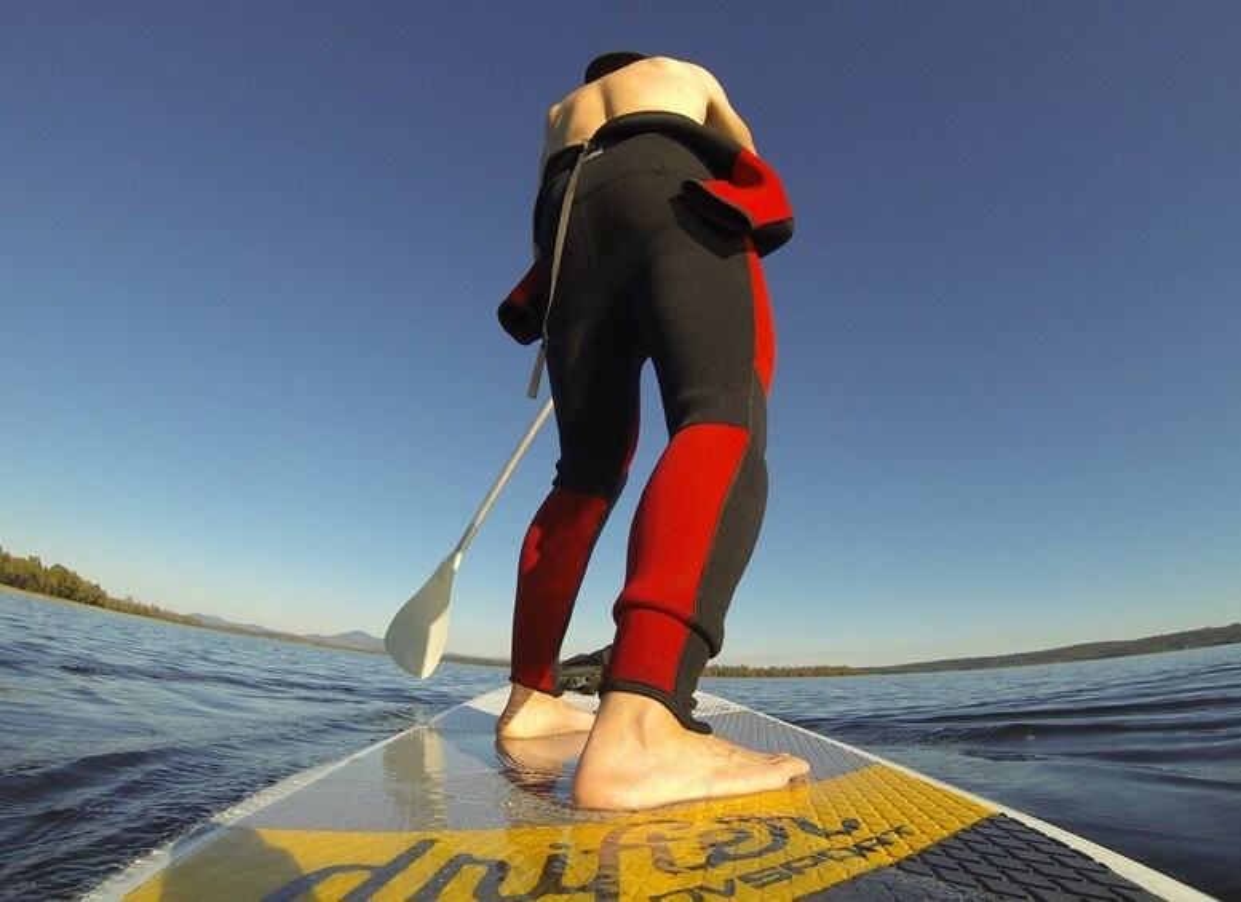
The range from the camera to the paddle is 210 centimeters.
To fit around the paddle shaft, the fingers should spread 3 centimeters.
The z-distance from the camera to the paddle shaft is 206 centimeters.
